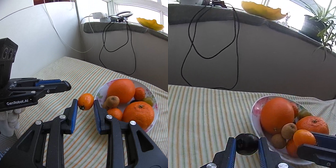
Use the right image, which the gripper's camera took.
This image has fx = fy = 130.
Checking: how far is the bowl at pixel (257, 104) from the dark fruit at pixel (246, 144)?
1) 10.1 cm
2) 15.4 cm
2) 15.4 cm
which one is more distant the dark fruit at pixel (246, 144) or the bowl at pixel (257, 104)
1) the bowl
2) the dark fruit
1) the bowl
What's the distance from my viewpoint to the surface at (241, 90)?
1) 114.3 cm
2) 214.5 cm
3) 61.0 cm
3) 61.0 cm
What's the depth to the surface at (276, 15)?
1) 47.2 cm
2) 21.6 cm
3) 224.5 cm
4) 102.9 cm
1) 47.2 cm
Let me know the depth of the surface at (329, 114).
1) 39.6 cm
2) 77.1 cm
1) 39.6 cm
